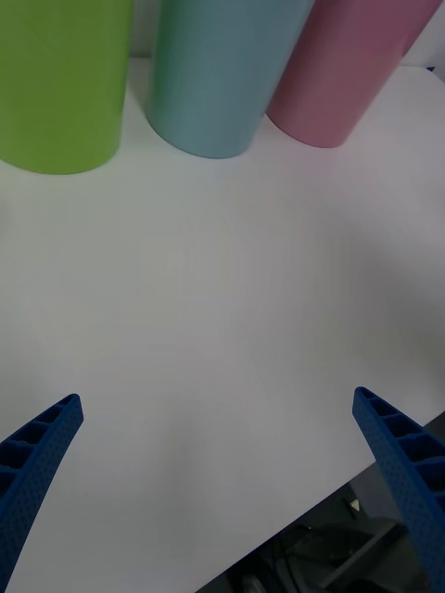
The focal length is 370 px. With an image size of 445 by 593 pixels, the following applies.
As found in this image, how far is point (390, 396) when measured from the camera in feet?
1.173

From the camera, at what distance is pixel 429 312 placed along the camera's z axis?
430 millimetres

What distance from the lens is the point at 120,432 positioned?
0.274 meters

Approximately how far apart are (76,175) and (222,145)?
0.180 m

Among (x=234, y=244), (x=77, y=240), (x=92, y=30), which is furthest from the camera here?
(x=234, y=244)

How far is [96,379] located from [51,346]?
4.5cm

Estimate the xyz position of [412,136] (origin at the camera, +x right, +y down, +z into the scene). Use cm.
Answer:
(35.2, -29.9, 66.7)

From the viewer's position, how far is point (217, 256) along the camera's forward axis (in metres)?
0.387

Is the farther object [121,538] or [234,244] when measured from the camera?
[234,244]

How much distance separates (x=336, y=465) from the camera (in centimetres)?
30.9

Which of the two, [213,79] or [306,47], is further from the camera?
[306,47]

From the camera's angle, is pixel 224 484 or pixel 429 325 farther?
pixel 429 325

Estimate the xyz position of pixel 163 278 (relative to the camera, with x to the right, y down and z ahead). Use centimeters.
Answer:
(-5.6, -1.9, 35.3)

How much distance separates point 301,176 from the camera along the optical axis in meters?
0.505

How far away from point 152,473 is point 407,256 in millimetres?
404

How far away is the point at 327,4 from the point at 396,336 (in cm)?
38.6

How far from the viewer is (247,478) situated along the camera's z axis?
284mm

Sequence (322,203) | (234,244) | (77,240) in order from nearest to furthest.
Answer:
1. (77,240)
2. (234,244)
3. (322,203)

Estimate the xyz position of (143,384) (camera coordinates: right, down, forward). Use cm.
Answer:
(-6.4, 7.0, 29.6)

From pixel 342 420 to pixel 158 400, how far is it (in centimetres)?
16.7

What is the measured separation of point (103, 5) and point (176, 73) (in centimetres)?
12.9

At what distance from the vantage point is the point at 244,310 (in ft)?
1.178

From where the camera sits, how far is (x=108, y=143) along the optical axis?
39.7 cm
